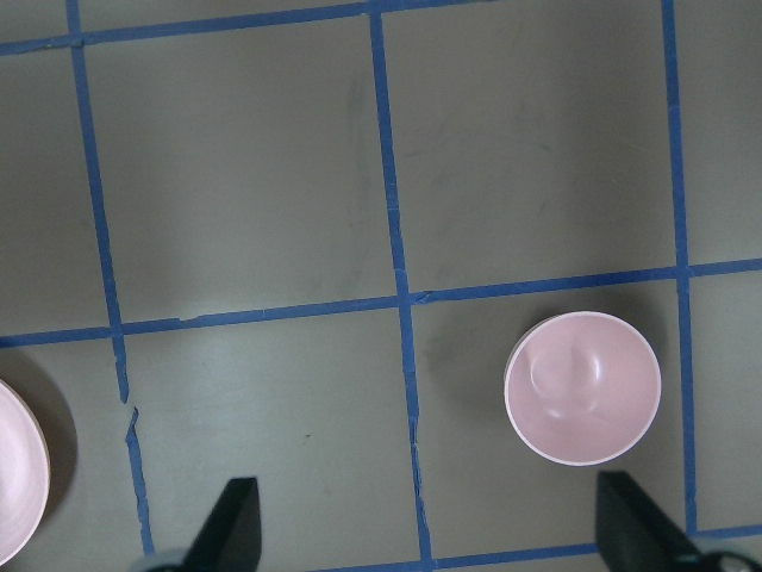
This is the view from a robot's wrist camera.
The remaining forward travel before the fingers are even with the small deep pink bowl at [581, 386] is 31.0cm.
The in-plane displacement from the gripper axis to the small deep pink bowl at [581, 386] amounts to 15.5cm right and 5.9cm down.
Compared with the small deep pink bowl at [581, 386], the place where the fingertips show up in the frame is lower.
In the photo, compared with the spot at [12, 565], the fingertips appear higher.
